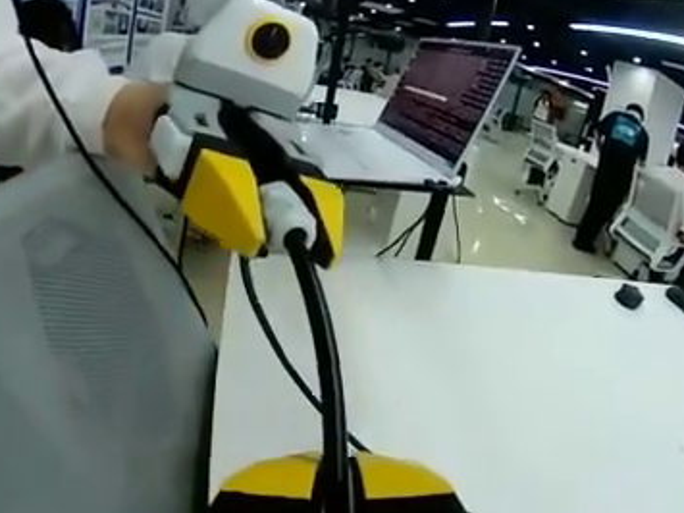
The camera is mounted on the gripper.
Query: What's the camera's distance to the gland at 282,218?
Result: 13.9 cm
Query: Compare the depth of the spot at pixel 492,494 and the spot at pixel 424,251. Which is farther?
Result: the spot at pixel 424,251
Query: Which is farther from the spot the photo was taken from, the spot at pixel 388,26 or the spot at pixel 501,407?
Result: the spot at pixel 388,26
Query: Find out if the spot at pixel 644,429 is farther than 90 cm from the camera
Write 1 for yes and 0 for no.
Result: 0
